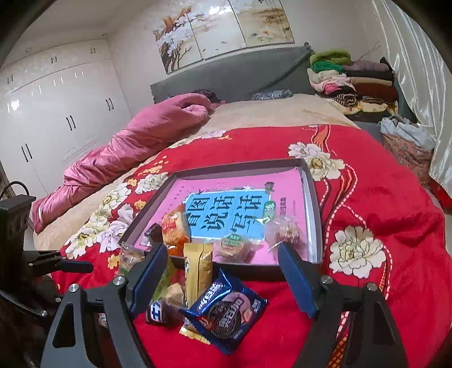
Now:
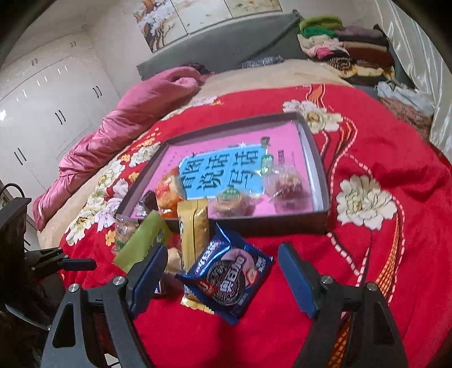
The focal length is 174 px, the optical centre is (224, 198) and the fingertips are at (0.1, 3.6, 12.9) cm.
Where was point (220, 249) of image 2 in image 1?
[221, 291]
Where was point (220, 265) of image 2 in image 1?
[220, 305]
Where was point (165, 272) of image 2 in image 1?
[167, 303]
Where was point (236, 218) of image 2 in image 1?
[238, 264]
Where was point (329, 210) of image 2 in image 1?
[322, 260]
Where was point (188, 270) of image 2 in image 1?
[190, 305]
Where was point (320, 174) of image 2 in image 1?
[317, 225]
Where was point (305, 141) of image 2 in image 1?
[307, 189]
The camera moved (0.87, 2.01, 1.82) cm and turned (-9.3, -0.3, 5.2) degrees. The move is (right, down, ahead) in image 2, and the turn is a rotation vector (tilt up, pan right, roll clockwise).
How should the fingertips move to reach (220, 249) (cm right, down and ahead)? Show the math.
Match in image 1: (221, 291)
Lens distortion: too large to triangulate
Estimated depth ≈ 14.0 cm
Right of the camera ≈ -0.3 cm
Down from the camera ≈ 4.3 cm
From the fingertips = (right, down, depth) - fingertips = (-0.3, 4.3, 14.0) - (0.1, 3.6, 12.9) = (-0.4, 0.7, 1.1) cm
Between the fingers? maybe
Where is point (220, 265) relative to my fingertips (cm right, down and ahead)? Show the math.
Match in image 1: (220, 305)
Lens distortion: too large to triangulate
Estimated depth ≈ 13.3 cm
Right of the camera ≈ -0.3 cm
Down from the camera ≈ 5.4 cm
From the fingertips = (right, down, depth) - fingertips = (-0.3, 5.4, 13.3) - (0.1, 3.6, 12.9) = (-0.4, 1.8, 0.4) cm
Between the fingers? maybe
